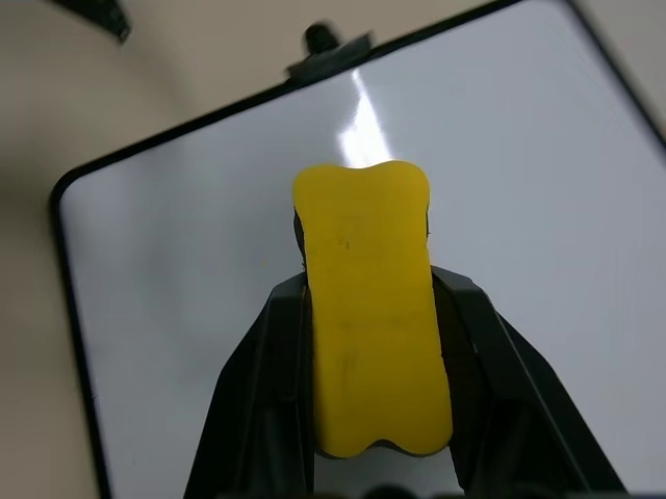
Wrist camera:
depth of point x=394, y=87
Use a full sentence. -> Relative to the camera, point x=394, y=87 sits at a depth of 14.5 cm.
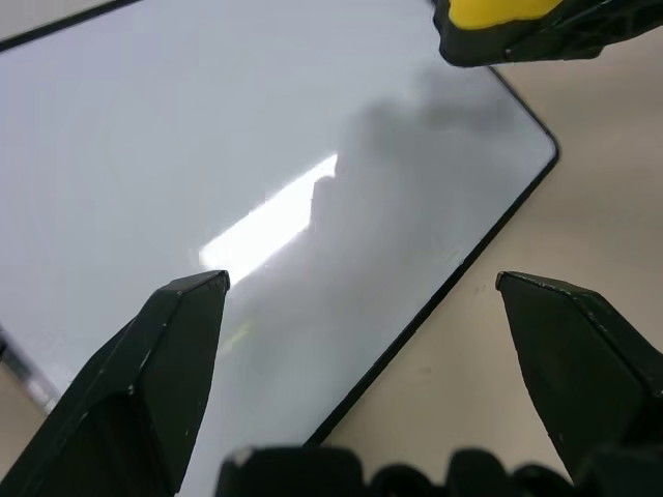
depth of point x=316, y=440
Use a full sentence. -> Relative to the camera, point x=316, y=440 sits at a depth of 15.3 cm.
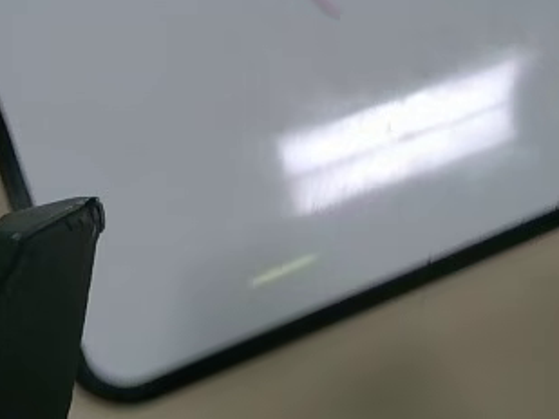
depth of point x=136, y=67
Use a full sentence. -> Relative to the camera, point x=136, y=67 sits at a depth of 15.2 cm.
